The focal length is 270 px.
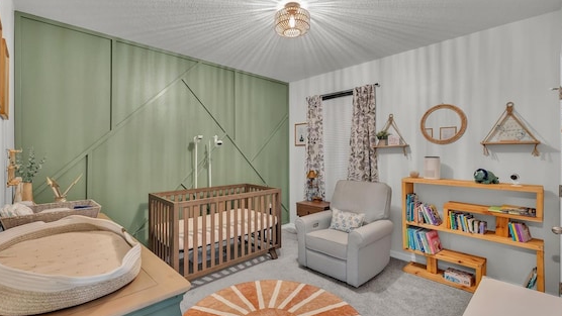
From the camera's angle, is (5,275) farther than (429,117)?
No

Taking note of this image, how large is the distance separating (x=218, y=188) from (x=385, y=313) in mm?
2448

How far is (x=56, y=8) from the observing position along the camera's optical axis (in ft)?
7.71

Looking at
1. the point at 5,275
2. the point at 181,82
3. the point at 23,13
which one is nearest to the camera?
the point at 5,275

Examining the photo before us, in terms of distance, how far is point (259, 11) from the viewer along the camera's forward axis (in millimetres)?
2441

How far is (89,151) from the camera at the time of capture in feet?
9.14

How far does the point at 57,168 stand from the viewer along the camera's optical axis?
8.55ft

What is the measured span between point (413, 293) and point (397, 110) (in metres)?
2.09

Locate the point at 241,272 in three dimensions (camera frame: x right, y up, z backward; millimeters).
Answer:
(-440, -1248, -3000)

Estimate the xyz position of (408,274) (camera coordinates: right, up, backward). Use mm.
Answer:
(1395, -1270, -3021)

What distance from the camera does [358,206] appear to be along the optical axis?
3316 millimetres

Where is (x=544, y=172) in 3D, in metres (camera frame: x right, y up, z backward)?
(2.42, -0.13, -2.55)

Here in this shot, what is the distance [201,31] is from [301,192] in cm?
292

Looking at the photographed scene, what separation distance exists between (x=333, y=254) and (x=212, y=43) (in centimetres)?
265

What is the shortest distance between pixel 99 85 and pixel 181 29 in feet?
3.43

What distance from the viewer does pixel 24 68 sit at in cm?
243

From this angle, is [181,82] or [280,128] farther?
[280,128]

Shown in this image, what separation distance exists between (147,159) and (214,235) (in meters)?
1.22

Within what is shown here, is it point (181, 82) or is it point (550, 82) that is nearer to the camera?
point (550, 82)

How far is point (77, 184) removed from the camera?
2719 millimetres

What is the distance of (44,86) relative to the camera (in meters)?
2.53

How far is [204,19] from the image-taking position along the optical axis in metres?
2.56

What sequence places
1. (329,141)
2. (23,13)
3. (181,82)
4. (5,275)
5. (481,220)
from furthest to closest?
(329,141) > (181,82) > (481,220) > (23,13) > (5,275)
